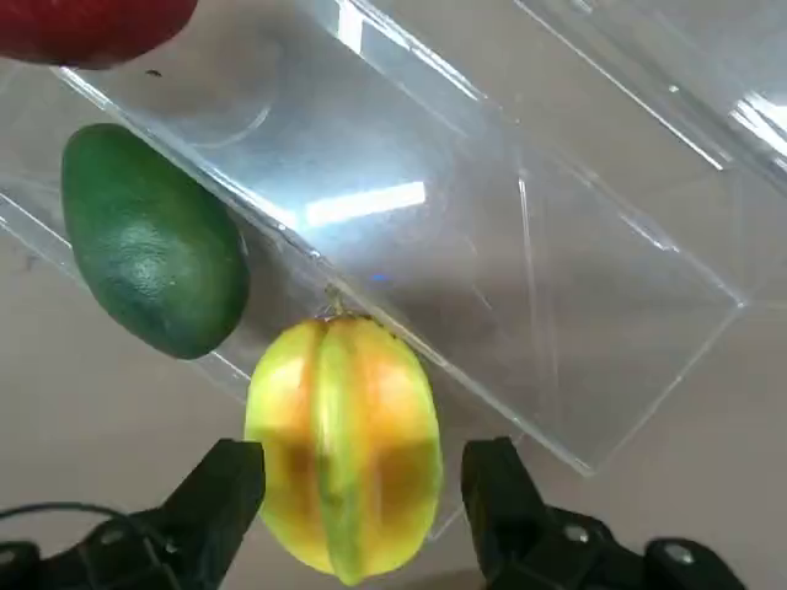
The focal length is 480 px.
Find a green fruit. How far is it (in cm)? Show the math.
Position in the image: (156, 240)
Edges: (61, 177), (240, 316)
Apparent span = √((240 − 61)² + (316 − 177)²) = 227 px
Real span ≈ 8.1 cm
Depth = focal length × real span / apparent span = 480 × 8.1 / 227 = 17.1 cm
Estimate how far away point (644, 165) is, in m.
0.237
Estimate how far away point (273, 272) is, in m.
0.246
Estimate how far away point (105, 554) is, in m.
0.086
